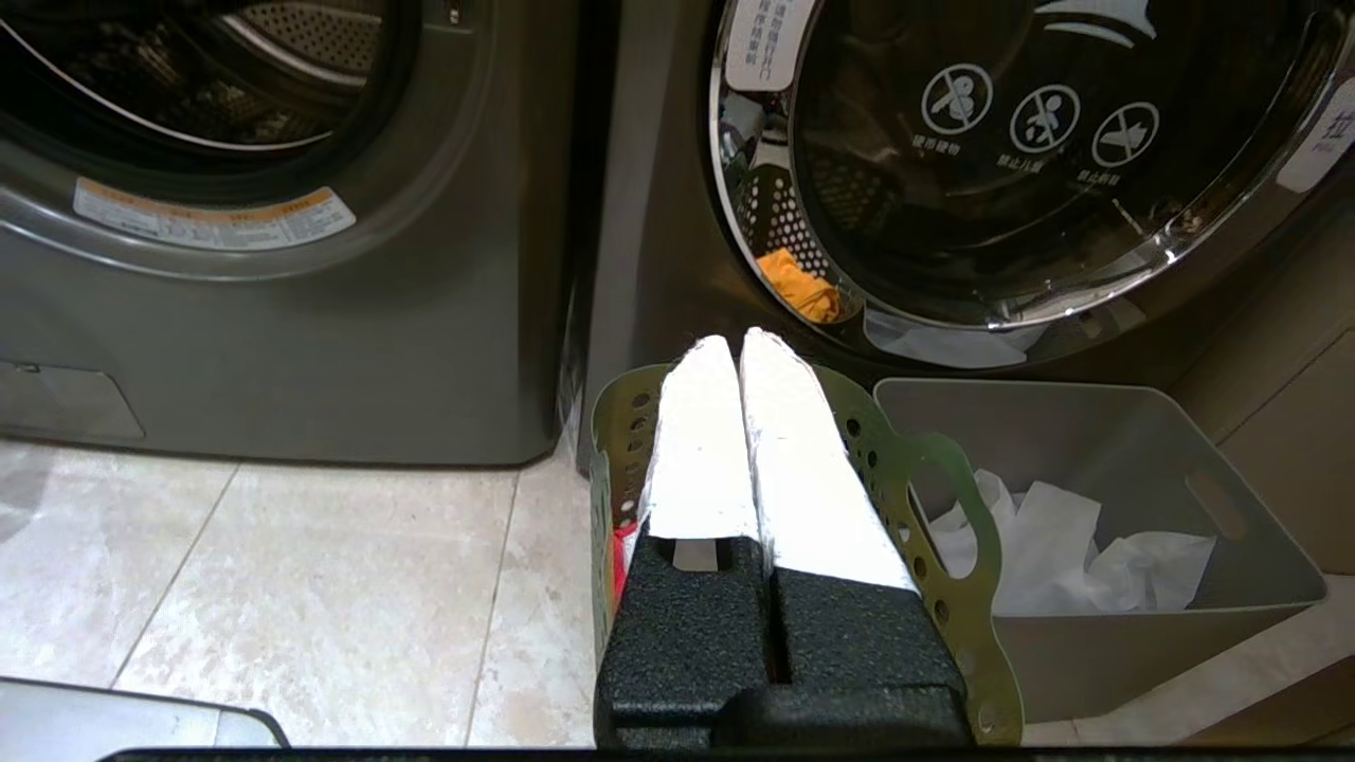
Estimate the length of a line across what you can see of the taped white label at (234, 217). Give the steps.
Physical span: about 25.1 cm
Endpoints: (75, 211), (354, 222)
Span in pixels = sqrt((354 - 75)^2 + (222 - 211)^2) = 279 px
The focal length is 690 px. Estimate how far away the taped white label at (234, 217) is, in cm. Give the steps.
Distance from the camera = focal length * physical span / span in pixels = 690 * 25.1 / 279 = 62.1 cm
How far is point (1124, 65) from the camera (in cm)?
52.5
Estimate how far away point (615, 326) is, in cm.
72.1
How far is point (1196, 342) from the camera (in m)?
0.729
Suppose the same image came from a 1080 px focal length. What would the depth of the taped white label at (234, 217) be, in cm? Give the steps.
Distance from the camera = focal length * physical span / span in pixels = 1080 * 25.1 / 279 = 97.2 cm
